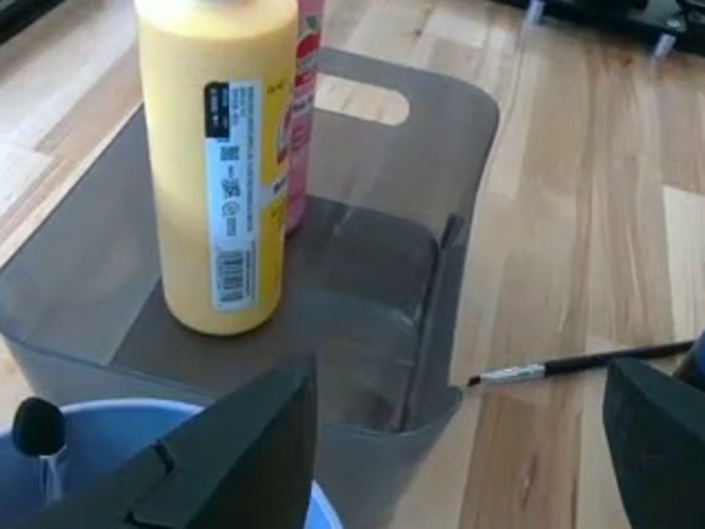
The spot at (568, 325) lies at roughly 13.5 inches from the camera.
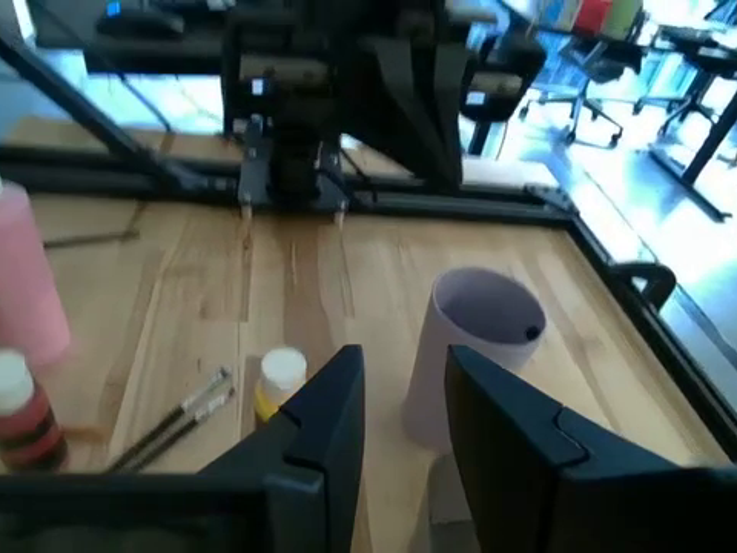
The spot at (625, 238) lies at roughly 94.0 inches from the camera.
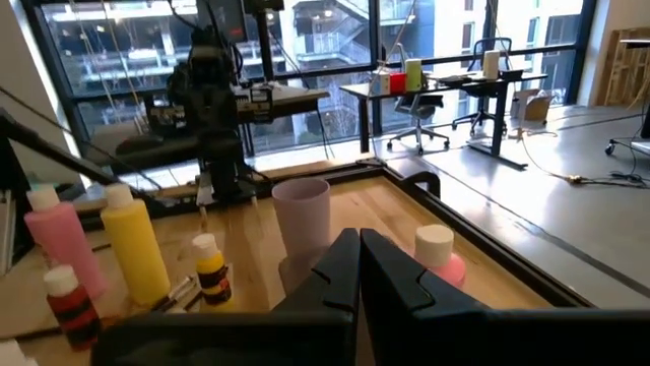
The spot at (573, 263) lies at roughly 68.5 inches from the camera.
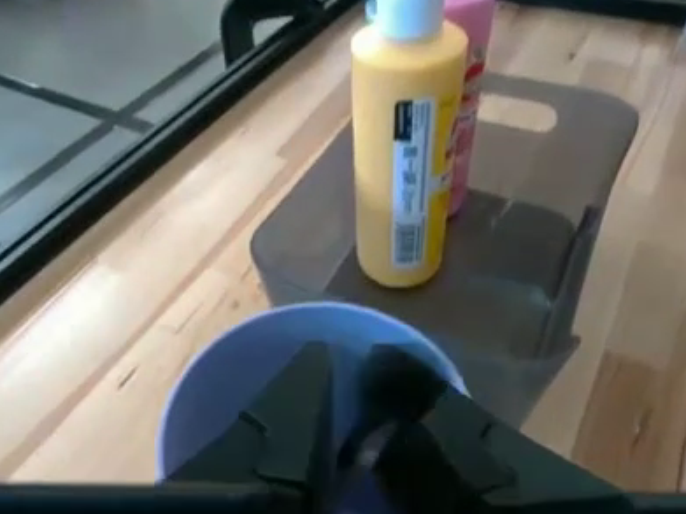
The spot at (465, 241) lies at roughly 14.2 inches from the camera.
